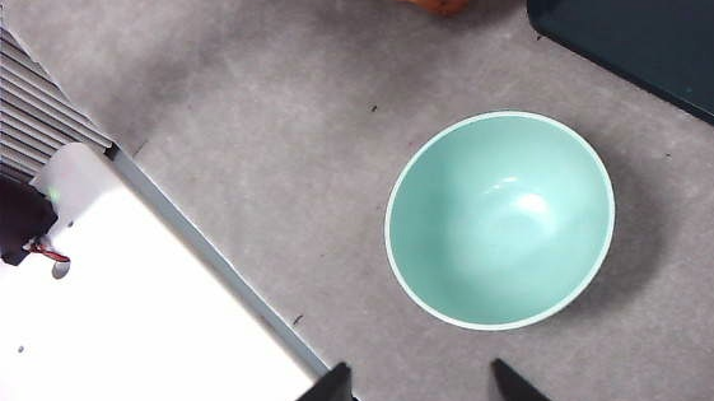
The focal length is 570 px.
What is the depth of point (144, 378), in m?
0.41
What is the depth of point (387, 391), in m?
0.34
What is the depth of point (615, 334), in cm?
31.1
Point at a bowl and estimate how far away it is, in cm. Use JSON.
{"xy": [499, 218], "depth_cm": 35.1}
